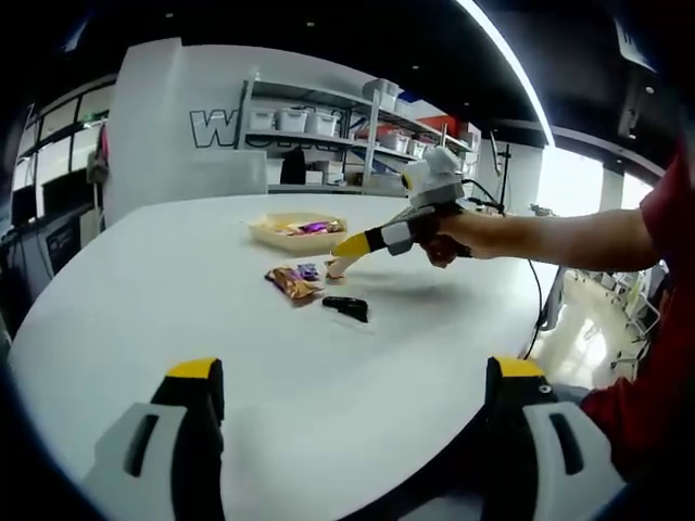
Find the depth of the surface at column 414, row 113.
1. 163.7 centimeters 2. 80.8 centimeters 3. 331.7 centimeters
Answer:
3
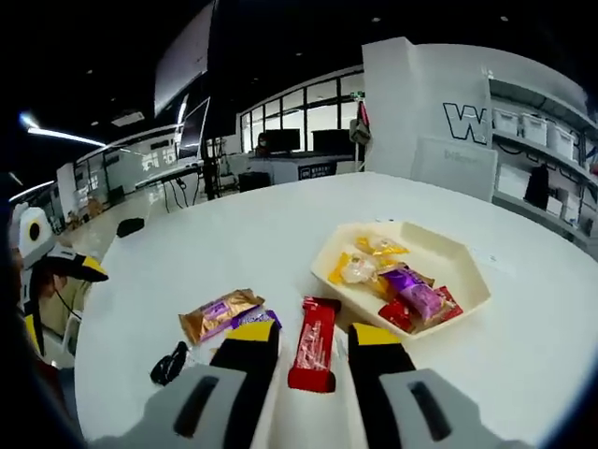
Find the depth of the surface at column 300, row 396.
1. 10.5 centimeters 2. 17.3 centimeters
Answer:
1
